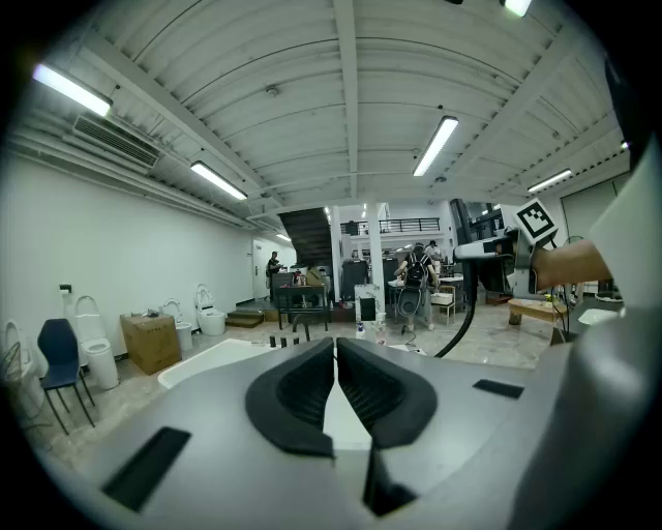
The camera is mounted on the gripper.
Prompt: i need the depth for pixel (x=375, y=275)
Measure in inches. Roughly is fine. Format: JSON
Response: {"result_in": 120}

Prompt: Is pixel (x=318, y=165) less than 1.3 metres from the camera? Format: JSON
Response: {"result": false}

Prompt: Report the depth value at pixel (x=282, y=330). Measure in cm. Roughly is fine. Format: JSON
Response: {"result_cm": 281}

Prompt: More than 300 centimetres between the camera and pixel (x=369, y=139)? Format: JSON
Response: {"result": false}

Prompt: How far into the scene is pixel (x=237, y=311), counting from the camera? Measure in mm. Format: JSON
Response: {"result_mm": 3515}

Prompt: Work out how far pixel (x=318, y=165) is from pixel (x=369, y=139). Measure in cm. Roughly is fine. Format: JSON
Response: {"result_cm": 93}

